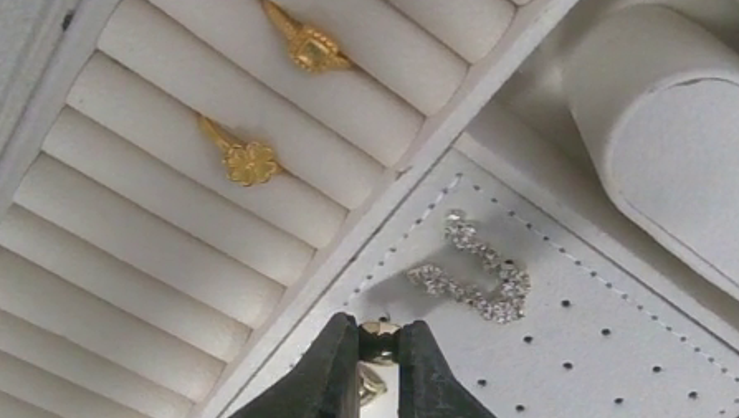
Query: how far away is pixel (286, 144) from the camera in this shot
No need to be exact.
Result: about 6 inches
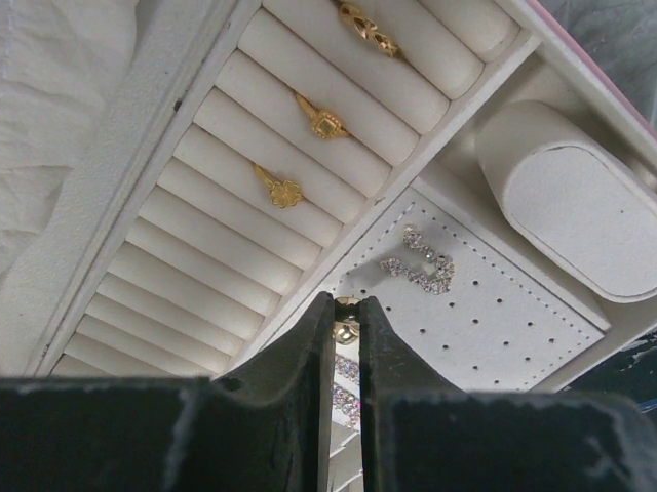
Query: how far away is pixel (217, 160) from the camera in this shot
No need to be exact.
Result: about 6 inches
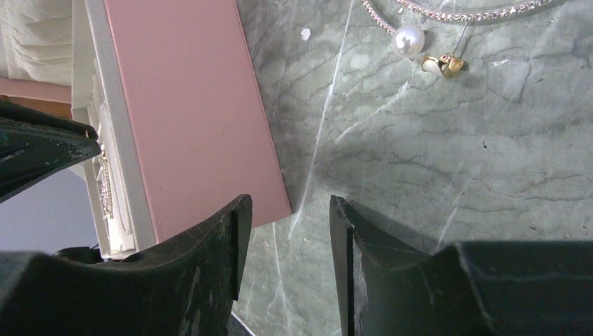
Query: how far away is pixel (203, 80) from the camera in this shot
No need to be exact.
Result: about 7 inches
